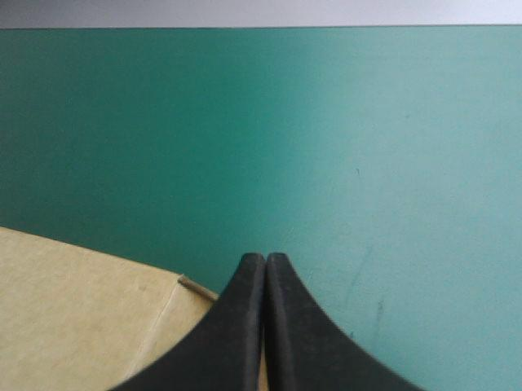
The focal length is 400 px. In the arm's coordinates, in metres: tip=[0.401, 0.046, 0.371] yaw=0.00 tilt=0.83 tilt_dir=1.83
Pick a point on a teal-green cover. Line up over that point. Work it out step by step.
Teal-green cover: at (325, 122)
Spot straight below the gripper: (343, 339)
Error right in the image ≈ -0.005 m
Error up in the image ≈ 0.243 m
Image right, in the arm's axes = (cos(yaw), sin(yaw)) = (cos(0.00), sin(0.00)) = (1.000, 0.000)
Image up, in the arm's axes = (-sin(yaw), cos(yaw)) = (0.000, 1.000)
Move = error right × image right + error up × image up = -0.005 × (1.000, 0.000) + 0.243 × (0.000, 1.000) = (-0.005, 0.243) m
Goal = tip + move = (0.401, 0.046) + (-0.005, 0.243) = (0.396, 0.289) m
Distance to move = √((-0.005)² + 0.243²) = 0.243 m
Lined up before the move (within 0.02 m)? 0.243 ≥ 0.02, so no
